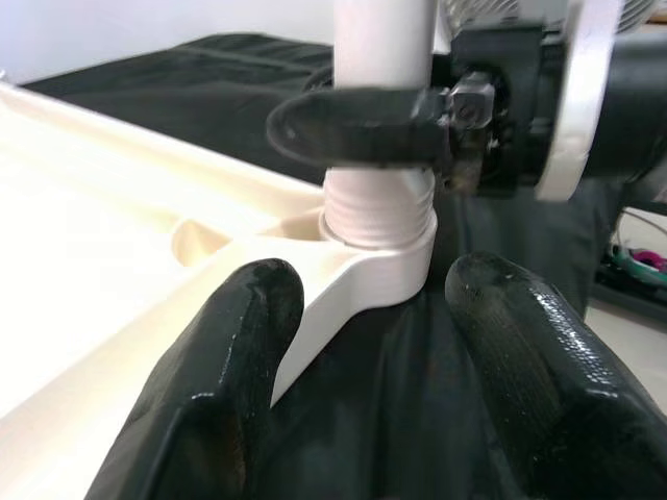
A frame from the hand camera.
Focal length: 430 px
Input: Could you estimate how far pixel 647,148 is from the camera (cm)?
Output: 12.0 centimetres
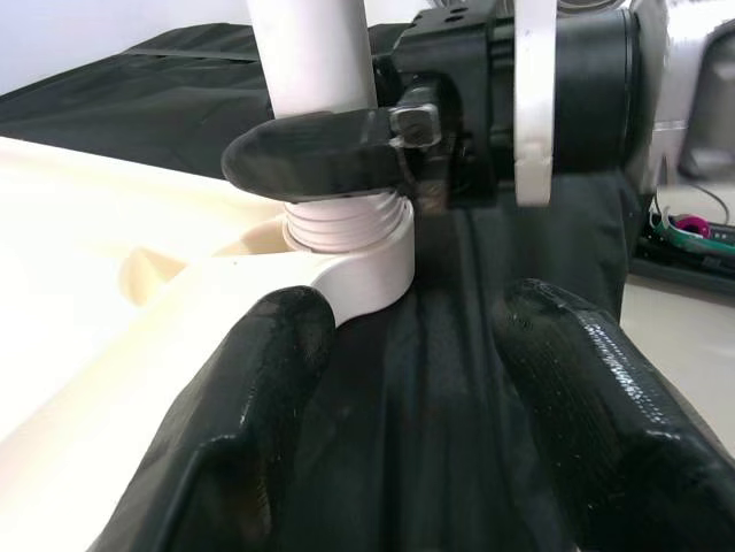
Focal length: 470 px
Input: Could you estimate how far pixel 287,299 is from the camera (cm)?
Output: 8.8 centimetres
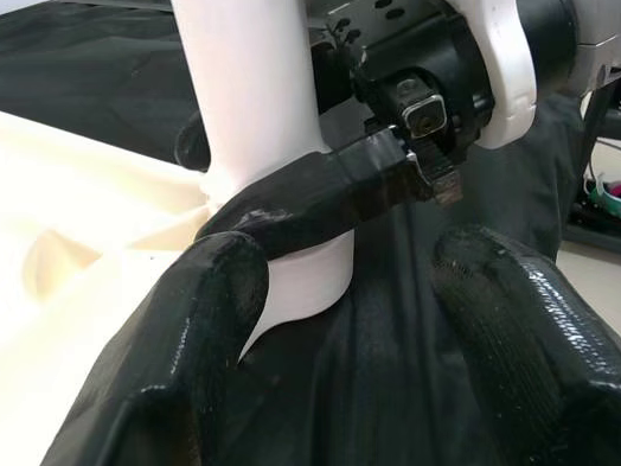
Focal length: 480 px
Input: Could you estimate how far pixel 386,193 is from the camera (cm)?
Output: 13.3 centimetres
